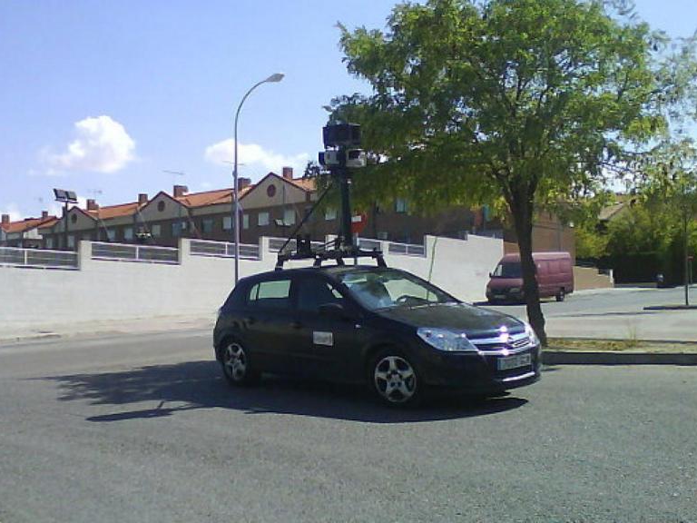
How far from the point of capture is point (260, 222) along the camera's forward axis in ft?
219

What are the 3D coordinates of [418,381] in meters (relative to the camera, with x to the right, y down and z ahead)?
(0.70, 1.19, 8.05)

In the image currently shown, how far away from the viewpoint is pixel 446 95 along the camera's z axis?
12073 mm

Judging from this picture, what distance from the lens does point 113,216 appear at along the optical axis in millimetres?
77252

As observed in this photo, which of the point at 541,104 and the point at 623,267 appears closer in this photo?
the point at 541,104

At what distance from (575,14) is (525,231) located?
3.60 metres

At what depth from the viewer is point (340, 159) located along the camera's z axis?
11.8 m

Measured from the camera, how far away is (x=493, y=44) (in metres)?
12.2

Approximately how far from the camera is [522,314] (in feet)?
88.6

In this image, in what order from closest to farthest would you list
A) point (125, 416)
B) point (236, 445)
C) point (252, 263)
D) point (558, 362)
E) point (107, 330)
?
point (236, 445)
point (125, 416)
point (558, 362)
point (107, 330)
point (252, 263)

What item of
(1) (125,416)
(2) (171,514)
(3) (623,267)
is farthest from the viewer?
(3) (623,267)

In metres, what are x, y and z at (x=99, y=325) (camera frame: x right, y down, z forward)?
(-8.78, 2.26, 27.96)

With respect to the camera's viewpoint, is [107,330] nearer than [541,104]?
No

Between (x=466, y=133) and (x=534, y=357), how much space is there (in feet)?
16.5

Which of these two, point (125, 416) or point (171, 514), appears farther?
point (125, 416)

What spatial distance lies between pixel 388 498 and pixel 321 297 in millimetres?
4110

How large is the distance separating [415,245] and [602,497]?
43219 mm

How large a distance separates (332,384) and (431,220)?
48377 millimetres

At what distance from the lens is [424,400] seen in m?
8.34

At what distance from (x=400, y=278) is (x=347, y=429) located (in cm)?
270

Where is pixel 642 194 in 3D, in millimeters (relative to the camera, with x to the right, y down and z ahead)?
(4765, -1085, 13398)

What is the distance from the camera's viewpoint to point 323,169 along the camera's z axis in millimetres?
14115

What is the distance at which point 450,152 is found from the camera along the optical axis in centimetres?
1238
